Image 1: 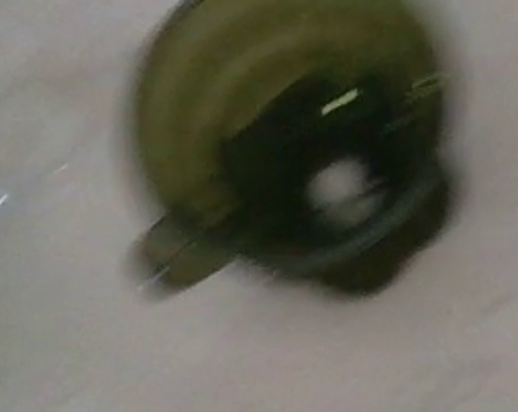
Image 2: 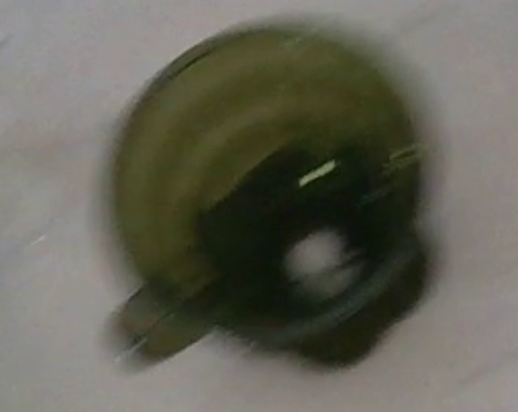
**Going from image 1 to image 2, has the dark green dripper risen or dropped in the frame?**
Dropped

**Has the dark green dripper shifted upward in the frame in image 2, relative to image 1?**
No

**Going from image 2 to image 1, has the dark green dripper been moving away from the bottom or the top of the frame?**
The bottom

